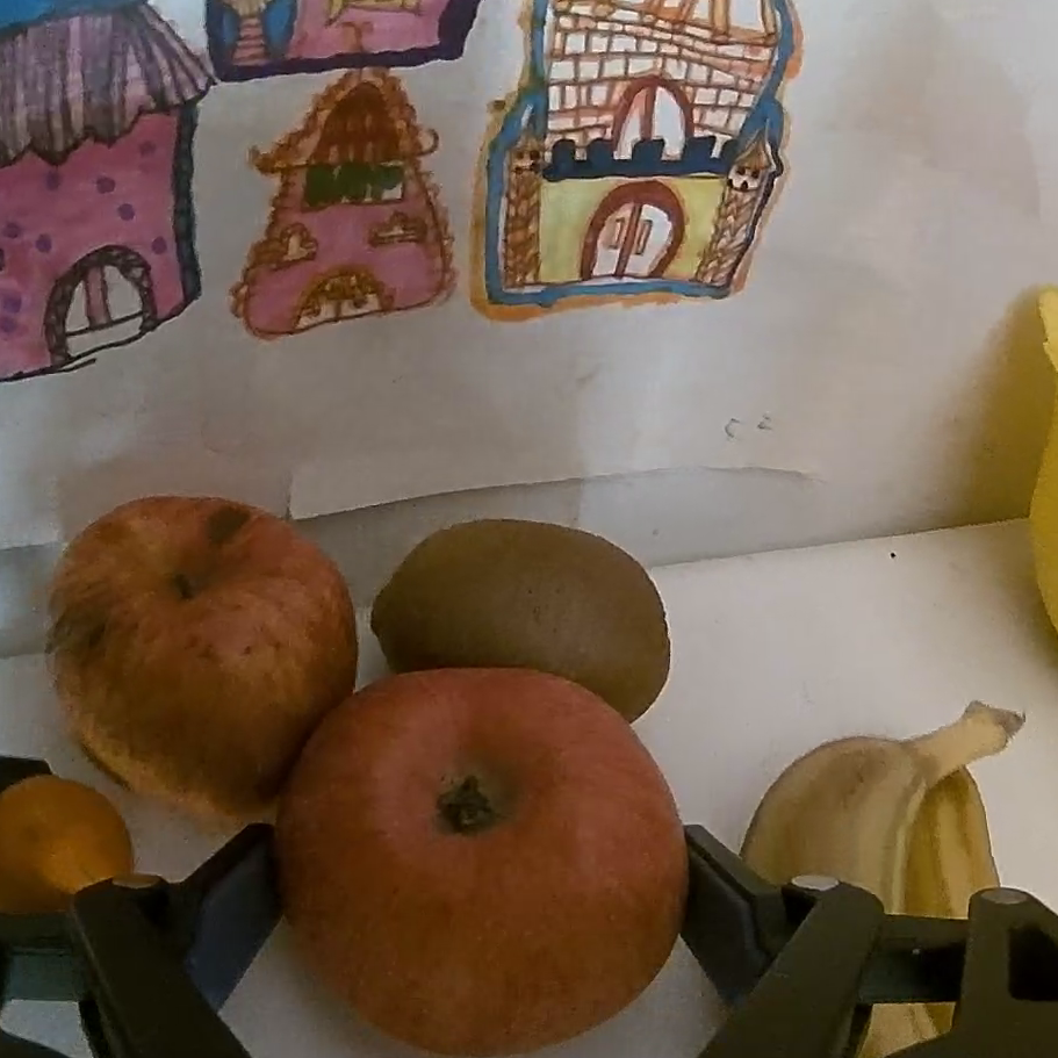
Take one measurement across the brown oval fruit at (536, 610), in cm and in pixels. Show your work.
Actual span ~ 6.0 cm
Opposite edges: (390, 580), (667, 638)
Apparent span = sqrt((667 - 390)**2 + (638 - 580)**2) = 283 px
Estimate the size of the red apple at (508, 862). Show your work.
Actual span ~ 5.9 cm
Opposite edges: (278, 862), (685, 862)
Apparent span = 685 - 278 = 407 px
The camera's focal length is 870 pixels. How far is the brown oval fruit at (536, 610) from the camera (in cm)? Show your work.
Depth = focal length * actual span / apparent span = 870 * 6.0 / 283 = 18.4 cm
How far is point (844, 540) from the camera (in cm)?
30.7
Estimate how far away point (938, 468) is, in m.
0.304
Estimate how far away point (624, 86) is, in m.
0.167
